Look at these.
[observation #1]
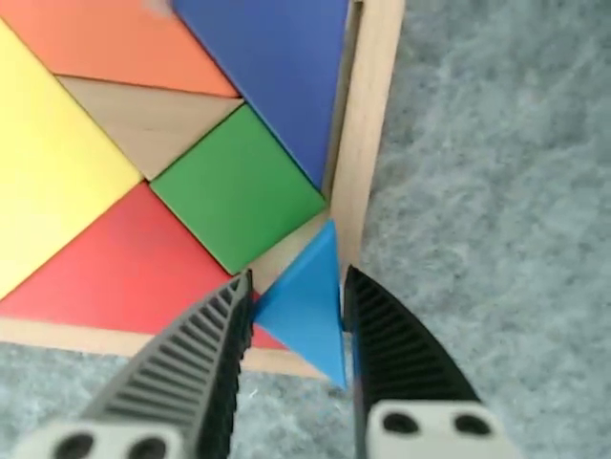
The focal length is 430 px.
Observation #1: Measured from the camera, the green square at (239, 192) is twelve centimetres away.
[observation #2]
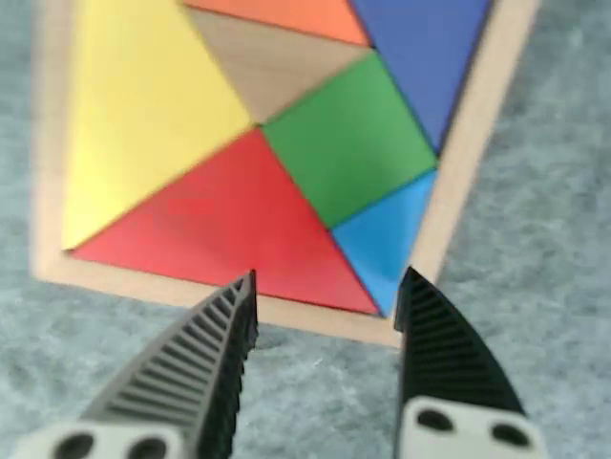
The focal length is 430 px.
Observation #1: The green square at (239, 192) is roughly four centimetres across.
